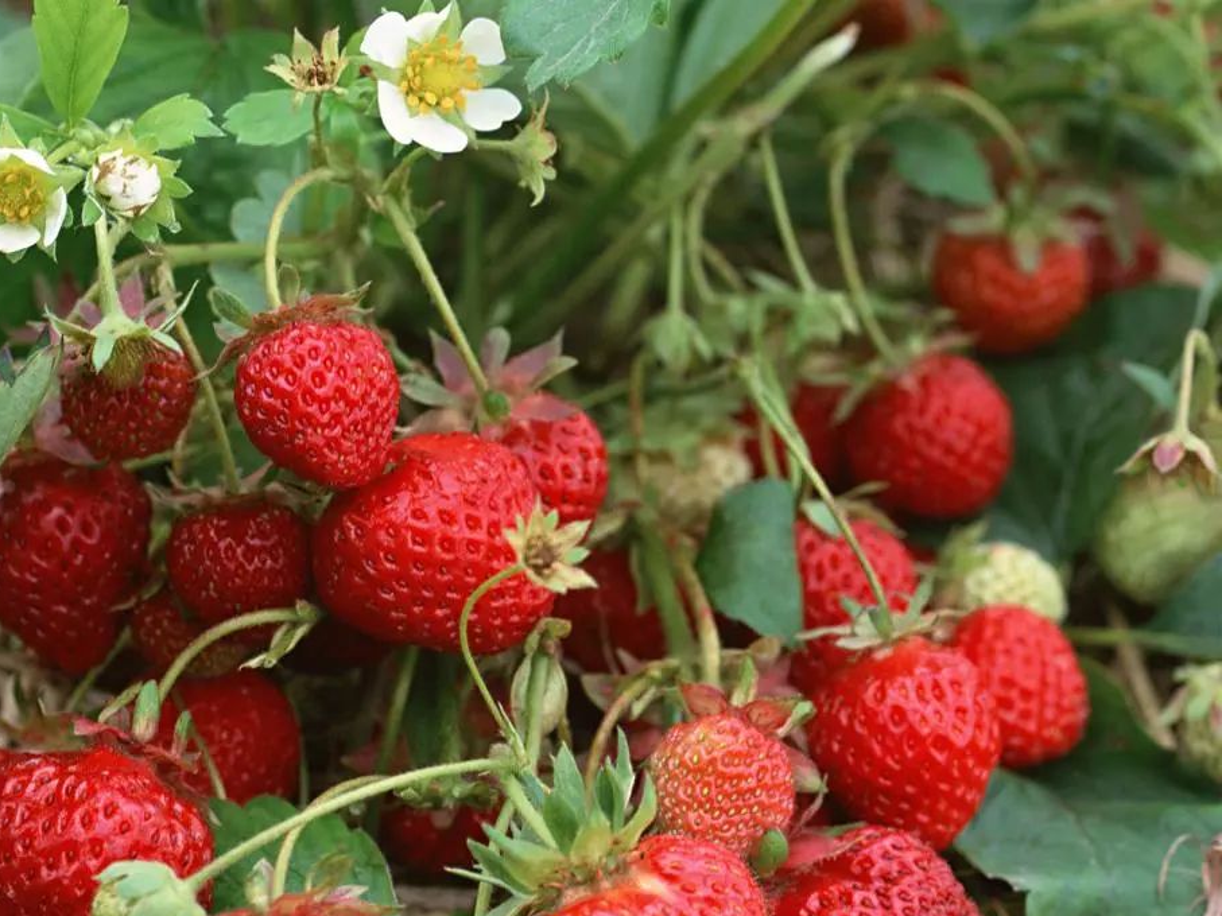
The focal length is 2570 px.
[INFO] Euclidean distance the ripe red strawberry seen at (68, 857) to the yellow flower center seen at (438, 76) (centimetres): 15
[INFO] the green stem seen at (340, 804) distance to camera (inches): 16
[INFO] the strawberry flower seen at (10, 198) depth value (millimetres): 434
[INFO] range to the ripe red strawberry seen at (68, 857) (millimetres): 419
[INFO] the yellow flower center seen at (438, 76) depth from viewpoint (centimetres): 45
